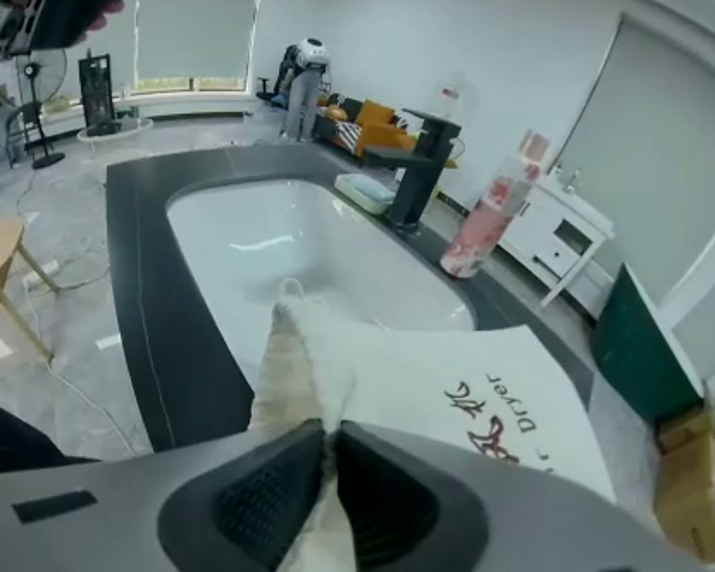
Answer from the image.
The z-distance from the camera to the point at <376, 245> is 0.430 m.
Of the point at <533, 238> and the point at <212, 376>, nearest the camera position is the point at <212, 376>.
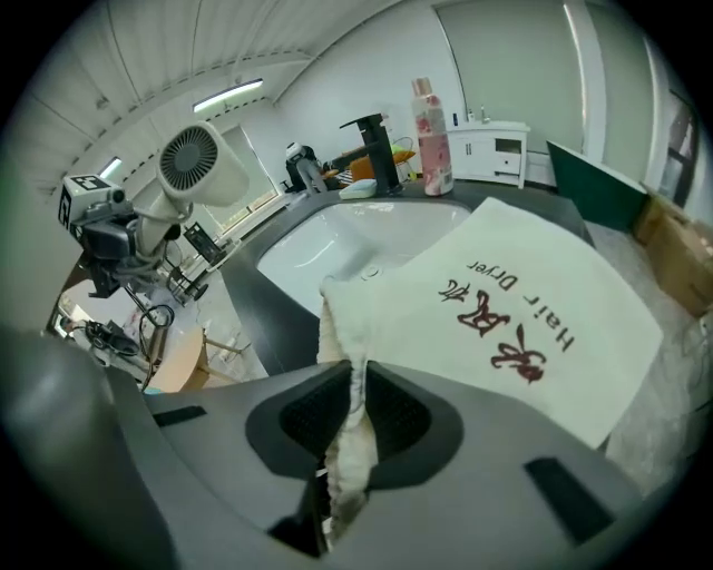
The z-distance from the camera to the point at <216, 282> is 2.675 m.
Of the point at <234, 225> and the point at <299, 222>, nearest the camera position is the point at <299, 222>.
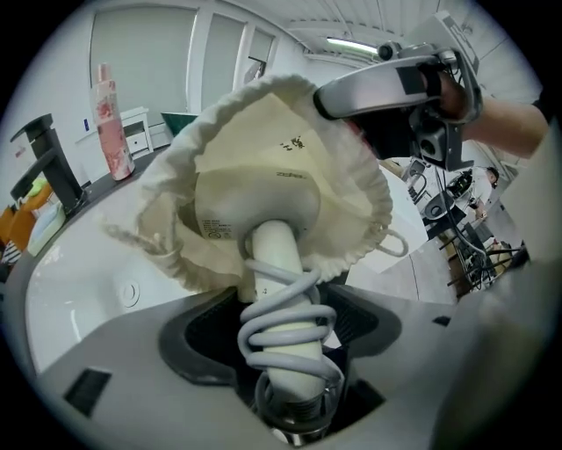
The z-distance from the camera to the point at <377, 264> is 1.019 m.
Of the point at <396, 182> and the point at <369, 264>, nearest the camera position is the point at <369, 264>.
